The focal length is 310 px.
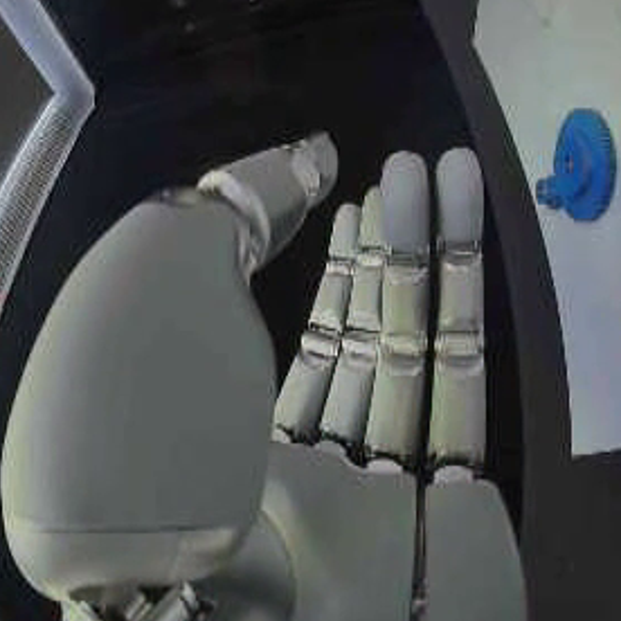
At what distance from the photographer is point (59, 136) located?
1224mm

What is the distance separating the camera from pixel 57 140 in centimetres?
121.7

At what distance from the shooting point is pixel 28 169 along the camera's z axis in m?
1.090

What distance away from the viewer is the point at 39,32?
958mm

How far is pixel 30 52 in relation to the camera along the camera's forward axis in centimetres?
94.4

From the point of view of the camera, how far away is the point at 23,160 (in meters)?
1.058

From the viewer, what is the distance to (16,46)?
85.8 cm

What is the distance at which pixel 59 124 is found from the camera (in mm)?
1209
